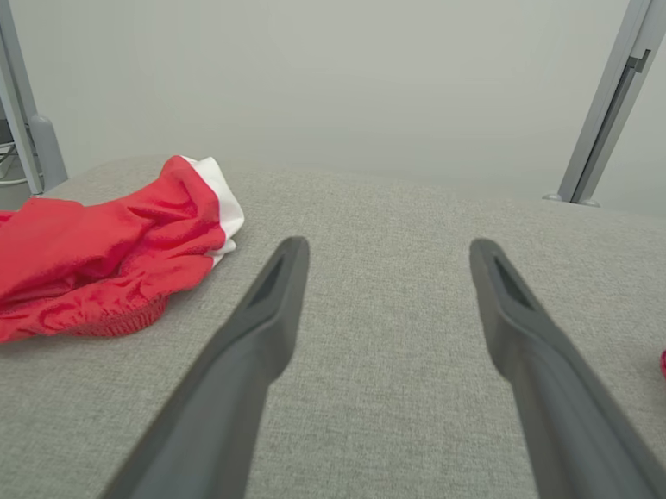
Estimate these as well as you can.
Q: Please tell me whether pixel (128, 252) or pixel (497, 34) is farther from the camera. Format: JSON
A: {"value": "pixel (497, 34)"}
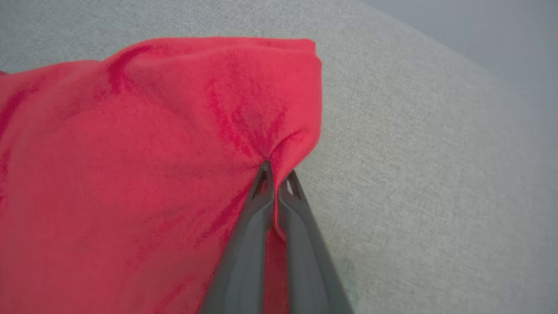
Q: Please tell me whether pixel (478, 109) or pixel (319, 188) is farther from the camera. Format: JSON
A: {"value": "pixel (478, 109)"}
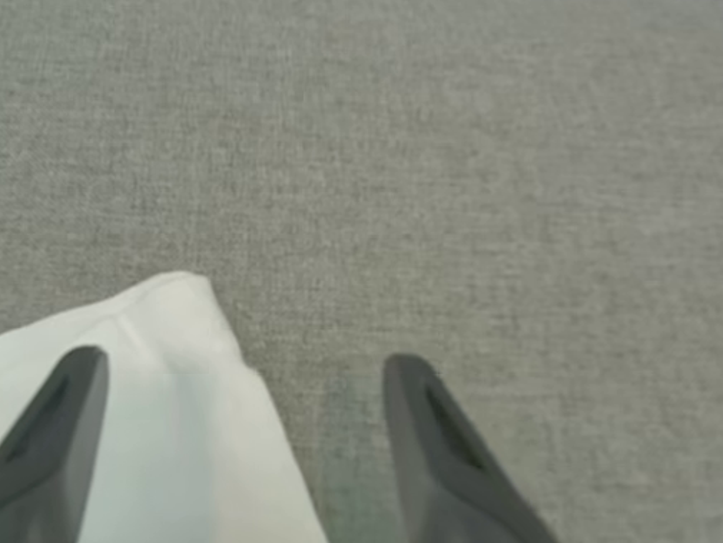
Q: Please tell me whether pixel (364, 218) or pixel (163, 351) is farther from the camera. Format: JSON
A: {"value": "pixel (364, 218)"}
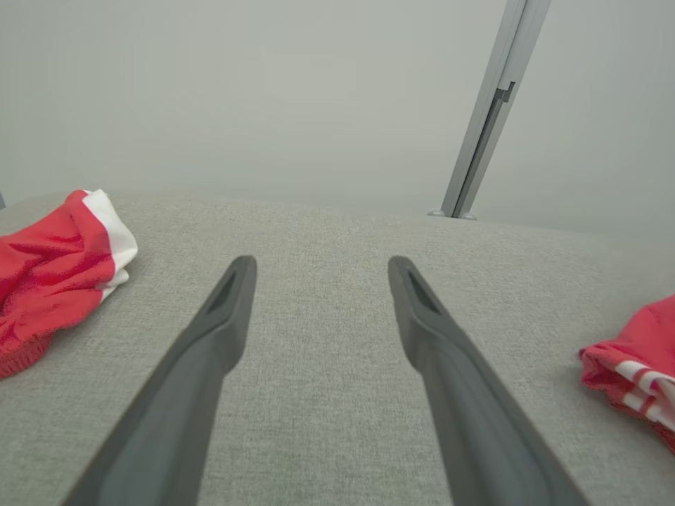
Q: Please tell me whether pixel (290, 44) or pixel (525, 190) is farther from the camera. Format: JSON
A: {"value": "pixel (525, 190)"}
